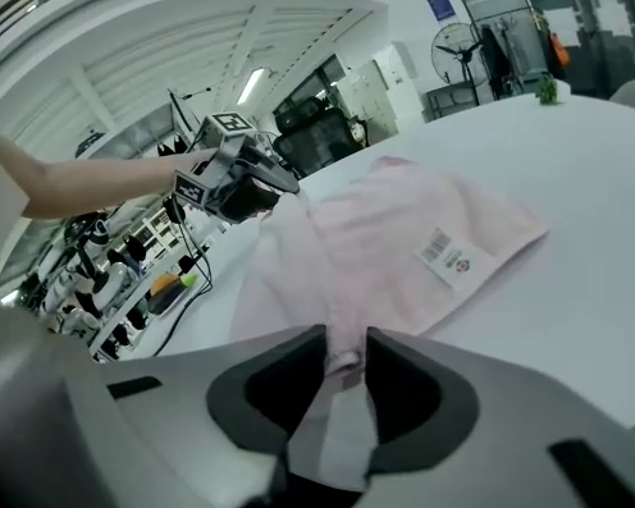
Operator: What depth does the camera see the spot at 316,62 at? Report lengths in m. Number only.
Robot: 2.89
Operator: camera to the spot at 365,132 distance pls
Report lengths in m. Number only.
Robot: 2.80
Operator: What is the depth value of the spot at 470,306? Report lengths in m. Number only.
Robot: 0.09
Operator: Looking at this photo, is the spot at 227,310 farther from the camera than the spot at 447,92?
Robot: no
Operator: Tell me the distance between the camera and the spot at 489,233. Report lengths in m. Number only.
Robot: 0.11
